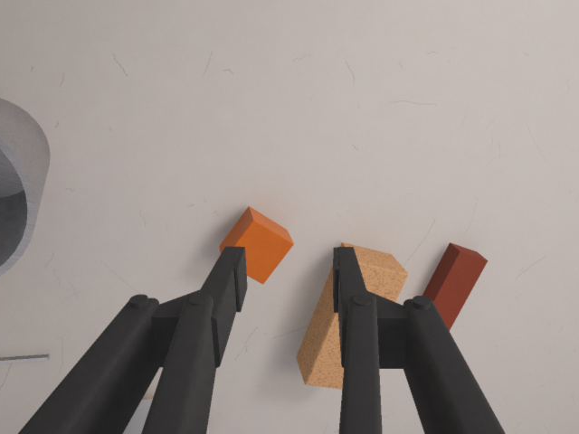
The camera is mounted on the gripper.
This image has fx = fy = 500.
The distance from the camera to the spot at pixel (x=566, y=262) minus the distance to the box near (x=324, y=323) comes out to 5.0cm.
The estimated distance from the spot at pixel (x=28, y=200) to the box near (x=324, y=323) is 18.4cm.
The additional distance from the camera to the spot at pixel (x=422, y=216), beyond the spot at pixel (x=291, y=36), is 5.7cm.
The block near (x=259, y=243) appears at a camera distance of 28.3cm.
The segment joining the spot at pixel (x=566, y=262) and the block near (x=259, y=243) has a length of 24.0cm.
